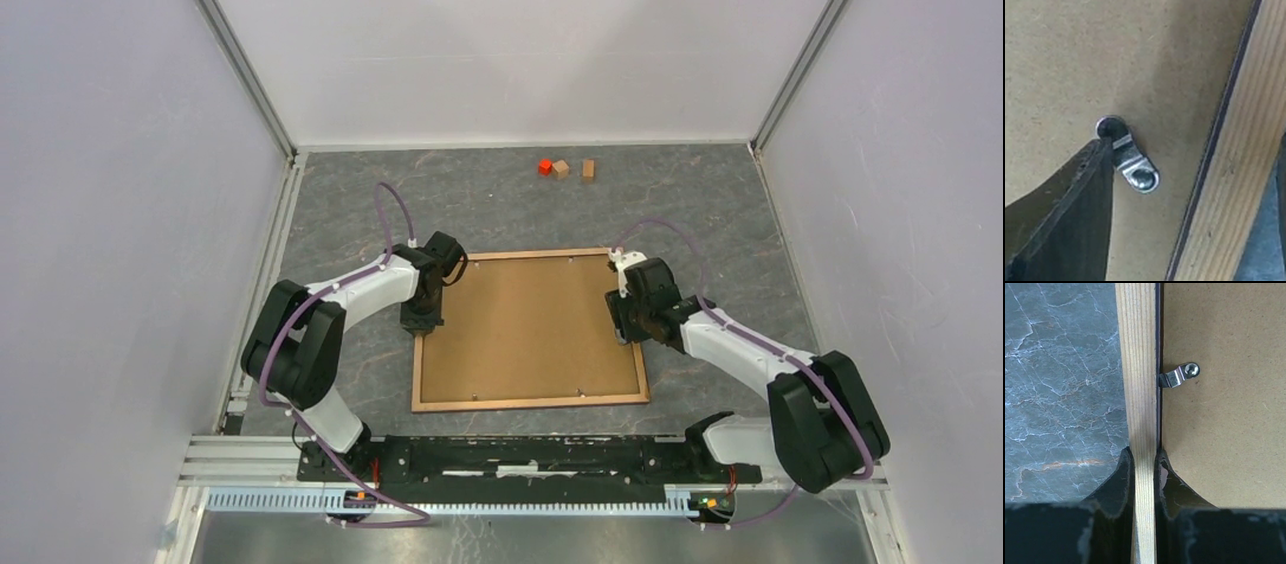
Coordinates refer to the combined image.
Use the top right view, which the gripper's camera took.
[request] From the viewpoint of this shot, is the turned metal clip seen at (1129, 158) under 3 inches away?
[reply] No
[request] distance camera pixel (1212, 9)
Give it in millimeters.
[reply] Approx. 148 millimeters
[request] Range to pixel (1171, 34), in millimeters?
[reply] Approx. 151 millimeters
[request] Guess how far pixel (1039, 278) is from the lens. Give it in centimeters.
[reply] Approx. 8.2 centimeters
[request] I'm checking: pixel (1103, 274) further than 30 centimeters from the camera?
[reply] No
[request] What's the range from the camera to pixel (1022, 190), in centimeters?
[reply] Approx. 17.2 centimeters
